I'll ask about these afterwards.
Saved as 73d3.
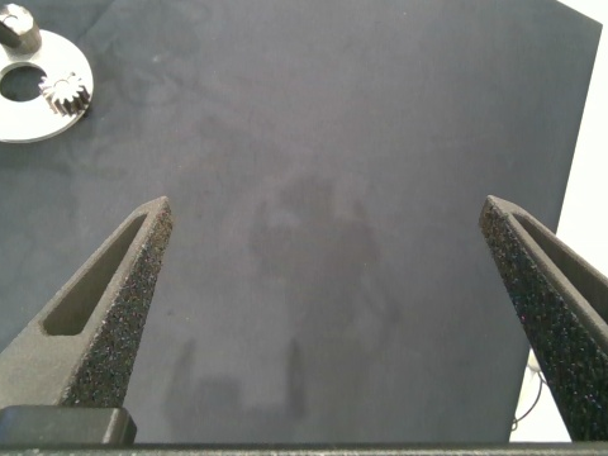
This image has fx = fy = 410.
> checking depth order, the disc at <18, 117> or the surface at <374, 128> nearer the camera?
disc at <18, 117>
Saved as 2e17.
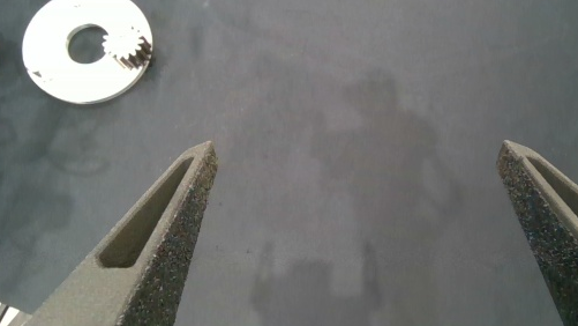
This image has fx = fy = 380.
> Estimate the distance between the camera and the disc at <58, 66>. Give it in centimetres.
44.4
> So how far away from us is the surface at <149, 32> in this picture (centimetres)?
45.3
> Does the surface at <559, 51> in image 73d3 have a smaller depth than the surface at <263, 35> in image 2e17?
Nope.
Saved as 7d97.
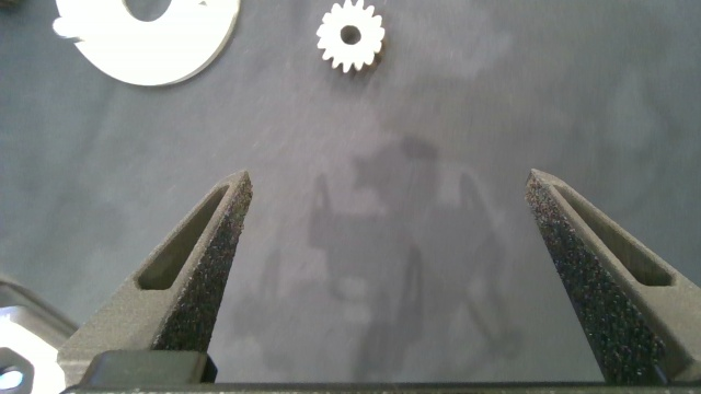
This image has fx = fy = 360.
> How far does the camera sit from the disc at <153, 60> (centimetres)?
26.6
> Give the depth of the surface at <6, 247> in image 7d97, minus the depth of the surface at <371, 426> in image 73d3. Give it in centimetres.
-9.2
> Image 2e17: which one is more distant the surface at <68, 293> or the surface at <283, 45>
surface at <283, 45>
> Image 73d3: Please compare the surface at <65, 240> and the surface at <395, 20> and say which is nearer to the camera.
surface at <65, 240>
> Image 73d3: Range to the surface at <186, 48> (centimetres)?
49.2
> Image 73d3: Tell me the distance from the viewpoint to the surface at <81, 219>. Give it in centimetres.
40.8
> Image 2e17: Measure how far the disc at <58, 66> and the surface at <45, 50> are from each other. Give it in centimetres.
2.4
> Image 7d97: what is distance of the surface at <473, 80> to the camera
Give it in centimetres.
24.6
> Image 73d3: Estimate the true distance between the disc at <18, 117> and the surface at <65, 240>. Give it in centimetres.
14.4
